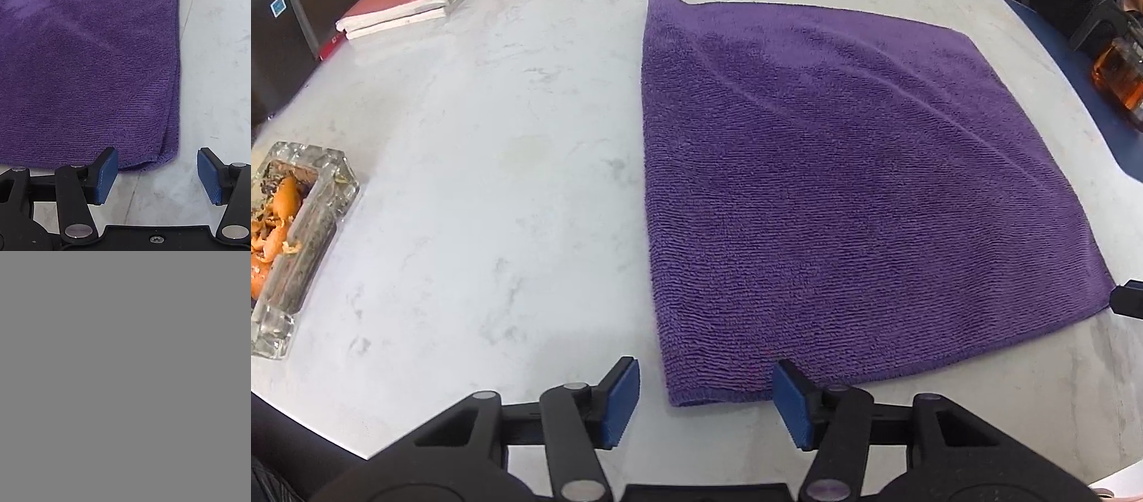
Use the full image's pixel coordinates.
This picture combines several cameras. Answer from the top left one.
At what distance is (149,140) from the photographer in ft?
0.602

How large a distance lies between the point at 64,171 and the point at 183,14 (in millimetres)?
204

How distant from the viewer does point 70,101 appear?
0.226 metres

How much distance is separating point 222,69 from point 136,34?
0.087 meters

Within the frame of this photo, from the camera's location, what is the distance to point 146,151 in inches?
7.07

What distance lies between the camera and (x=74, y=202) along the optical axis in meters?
0.074

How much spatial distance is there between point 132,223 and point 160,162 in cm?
4.5

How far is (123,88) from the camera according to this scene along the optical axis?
21.1cm

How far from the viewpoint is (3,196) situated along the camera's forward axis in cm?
8.1

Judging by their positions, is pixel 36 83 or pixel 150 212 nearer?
pixel 150 212

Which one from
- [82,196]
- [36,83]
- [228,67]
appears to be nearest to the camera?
[82,196]

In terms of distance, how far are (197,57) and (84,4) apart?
0.167 m

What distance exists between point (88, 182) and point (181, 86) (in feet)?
0.429

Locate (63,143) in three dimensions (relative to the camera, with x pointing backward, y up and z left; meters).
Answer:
(-0.210, -0.015, 0.050)

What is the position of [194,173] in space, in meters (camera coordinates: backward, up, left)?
(-0.166, -0.032, -0.044)

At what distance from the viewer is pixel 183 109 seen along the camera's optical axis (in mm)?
190

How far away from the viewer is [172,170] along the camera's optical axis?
0.567ft

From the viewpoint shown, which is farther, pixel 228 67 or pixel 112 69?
pixel 112 69

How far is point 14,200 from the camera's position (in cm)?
7.2

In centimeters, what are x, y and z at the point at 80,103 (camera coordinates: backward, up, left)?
(-22.1, 1.8, 3.8)

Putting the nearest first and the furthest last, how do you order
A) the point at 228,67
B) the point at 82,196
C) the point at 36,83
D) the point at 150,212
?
the point at 82,196
the point at 150,212
the point at 228,67
the point at 36,83

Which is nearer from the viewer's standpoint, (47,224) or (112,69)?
(47,224)

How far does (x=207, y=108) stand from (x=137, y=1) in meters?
0.149
